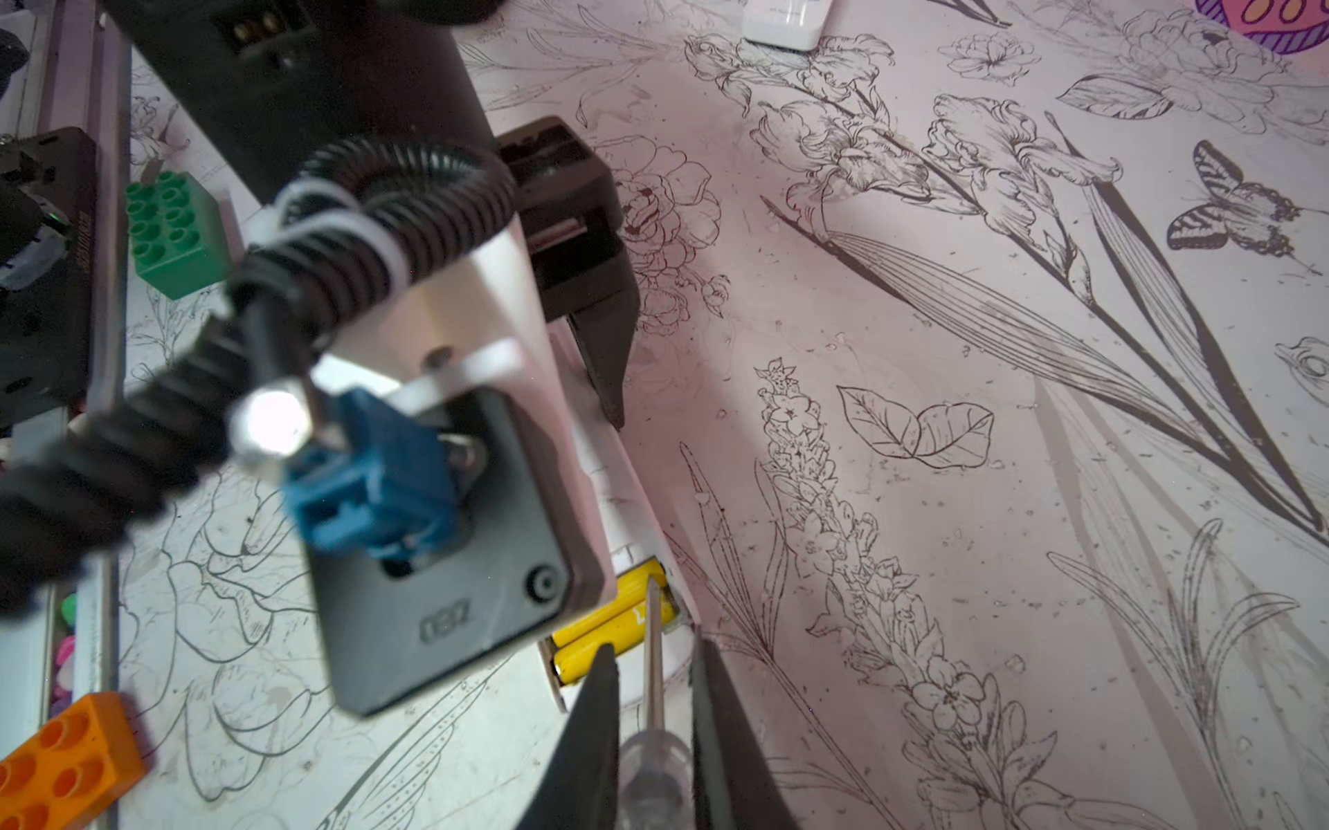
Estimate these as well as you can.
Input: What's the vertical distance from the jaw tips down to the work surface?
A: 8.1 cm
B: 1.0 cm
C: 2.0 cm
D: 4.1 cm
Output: A
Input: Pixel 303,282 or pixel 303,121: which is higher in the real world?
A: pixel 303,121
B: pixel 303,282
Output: B
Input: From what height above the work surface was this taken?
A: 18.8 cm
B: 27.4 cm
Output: A
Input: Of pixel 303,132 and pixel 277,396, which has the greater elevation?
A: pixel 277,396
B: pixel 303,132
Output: A
